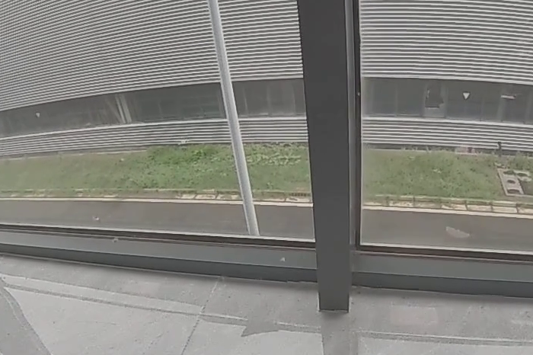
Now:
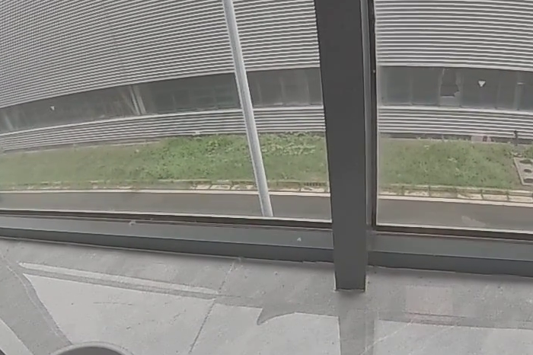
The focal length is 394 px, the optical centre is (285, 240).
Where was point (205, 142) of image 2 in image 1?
[191, 151]
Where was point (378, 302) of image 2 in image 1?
[361, 322]
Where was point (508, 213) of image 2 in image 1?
[491, 224]
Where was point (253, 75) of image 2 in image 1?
[239, 85]
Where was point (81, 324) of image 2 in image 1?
[64, 342]
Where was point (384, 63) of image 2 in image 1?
[369, 75]
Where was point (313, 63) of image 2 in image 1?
[298, 74]
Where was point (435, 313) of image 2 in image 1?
[419, 332]
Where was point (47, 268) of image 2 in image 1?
[30, 283]
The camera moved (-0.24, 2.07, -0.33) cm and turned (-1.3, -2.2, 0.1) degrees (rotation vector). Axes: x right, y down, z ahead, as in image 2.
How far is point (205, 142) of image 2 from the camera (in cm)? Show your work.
Same point in image 1: (191, 151)
Lens distortion: small
With the camera's turn undone = (191, 151) rotated by (1.3, 2.2, -0.1) degrees = (206, 142)
Disparity in x = 206 - 205 = 1 px, too small to triangulate
Depth by eye ~ 87.7 cm
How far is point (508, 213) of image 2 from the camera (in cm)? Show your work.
Same point in image 1: (491, 224)
Lens distortion: too large to triangulate
Depth by eye ~ 80.0 cm
